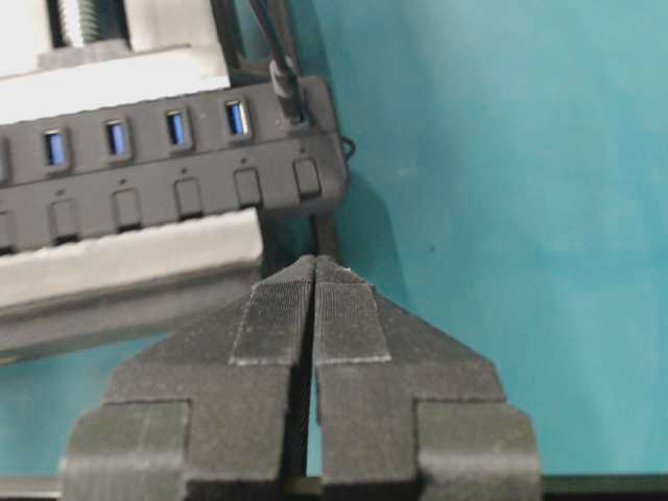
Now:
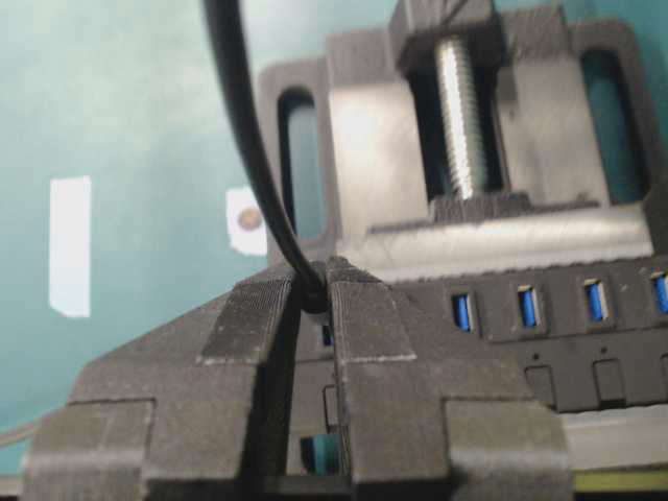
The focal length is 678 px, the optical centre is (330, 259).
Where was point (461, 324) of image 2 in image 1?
[57, 158]
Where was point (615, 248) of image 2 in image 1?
[197, 83]
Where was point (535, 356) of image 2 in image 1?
[122, 181]
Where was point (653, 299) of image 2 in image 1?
[228, 123]
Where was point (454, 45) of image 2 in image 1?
out of view
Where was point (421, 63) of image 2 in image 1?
out of view
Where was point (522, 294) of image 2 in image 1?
[111, 128]
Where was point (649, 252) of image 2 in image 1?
[226, 85]
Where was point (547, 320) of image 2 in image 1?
[133, 149]
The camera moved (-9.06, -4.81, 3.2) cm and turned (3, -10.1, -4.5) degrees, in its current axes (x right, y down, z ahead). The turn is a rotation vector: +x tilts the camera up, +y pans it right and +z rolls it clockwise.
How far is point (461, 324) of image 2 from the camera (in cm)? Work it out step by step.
Same point in image 1: (57, 158)
Lens distortion: small
Without the rotation = (57, 158) rotated by (-3, 10.1, 4.5) degrees = (196, 183)
Shift in x = 196 − 461 = -265 px
Pixels from centre = 196 − 330 = -134 px
Depth = (focal length × move right − pixels from centre × move ahead) / shift = (678 × (-9.06) − (-134) × 3.2) / (-265) = (-6142.68 − (-428.8)) / (-265) = -5713.88 / (-265) = 21.6 cm
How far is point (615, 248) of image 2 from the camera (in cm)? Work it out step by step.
Same point in image 1: (197, 83)
Lens distortion: small
Without the rotation = (197, 83) rotated by (-3, 10.1, 4.5) degrees = (331, 118)
Shift in x = 331 − 615 = -284 px
Pixels from centre = 331 − 330 = 1 px
Depth = (focal length × move right − pixels from centre × move ahead) / shift = (678 × (-9.06) − 1 × 3.2) / (-284) = (-6142.68 − 3.2) / (-284) = -6145.88 / (-284) = 21.6 cm
